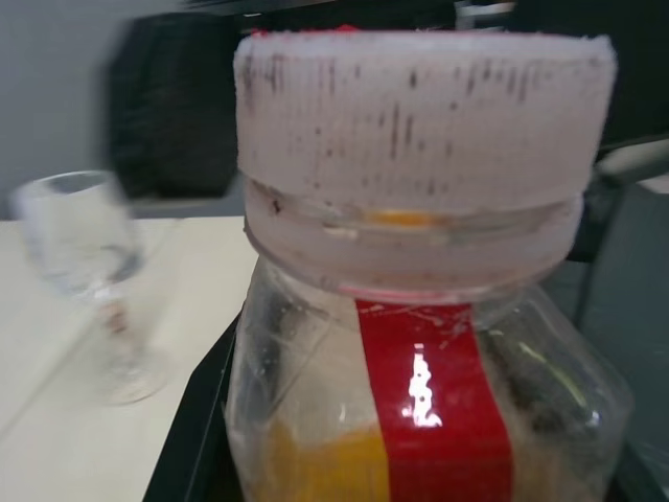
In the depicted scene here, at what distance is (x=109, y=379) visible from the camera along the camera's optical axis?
13.27 inches

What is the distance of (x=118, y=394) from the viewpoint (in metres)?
0.323

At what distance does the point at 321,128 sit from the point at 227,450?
5.0cm

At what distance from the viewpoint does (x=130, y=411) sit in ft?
1.017

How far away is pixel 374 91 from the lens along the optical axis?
2.28 inches

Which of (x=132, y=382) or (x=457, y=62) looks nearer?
(x=457, y=62)

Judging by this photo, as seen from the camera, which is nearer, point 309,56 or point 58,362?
point 309,56

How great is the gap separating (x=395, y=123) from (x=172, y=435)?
2.22 inches

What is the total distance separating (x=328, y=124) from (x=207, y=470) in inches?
2.06

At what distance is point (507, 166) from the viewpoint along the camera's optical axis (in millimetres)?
64

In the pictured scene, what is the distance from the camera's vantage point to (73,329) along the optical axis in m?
0.390

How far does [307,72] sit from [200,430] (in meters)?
0.055

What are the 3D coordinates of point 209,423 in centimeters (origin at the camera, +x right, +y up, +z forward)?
(-1.9, -2.5, 6.1)

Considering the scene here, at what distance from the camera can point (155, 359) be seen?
35.5 centimetres

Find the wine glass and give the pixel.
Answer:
(88, 276)

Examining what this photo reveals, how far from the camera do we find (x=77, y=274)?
0.876 feet

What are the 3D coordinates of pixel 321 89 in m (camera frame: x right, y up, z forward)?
(-0.002, 0.024, 0.060)

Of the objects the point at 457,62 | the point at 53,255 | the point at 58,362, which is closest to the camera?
the point at 457,62
